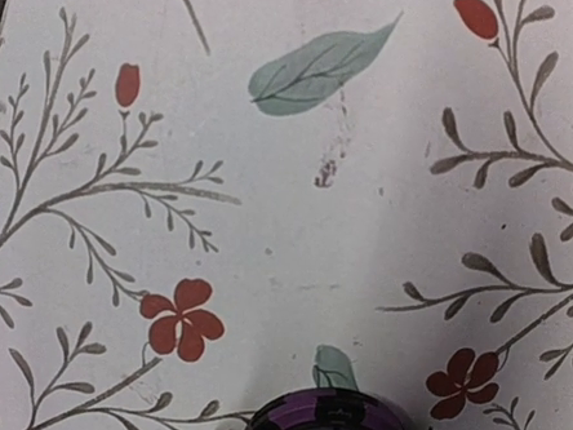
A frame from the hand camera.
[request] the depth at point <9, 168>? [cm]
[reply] approximately 8.6cm
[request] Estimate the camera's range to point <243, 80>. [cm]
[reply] approximately 8.0cm
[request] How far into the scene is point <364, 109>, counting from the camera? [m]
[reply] approximately 0.080m
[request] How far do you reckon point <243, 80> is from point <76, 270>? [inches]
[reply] approximately 2.1in
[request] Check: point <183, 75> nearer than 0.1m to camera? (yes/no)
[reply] yes
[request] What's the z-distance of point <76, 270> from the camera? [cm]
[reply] approximately 8.8cm
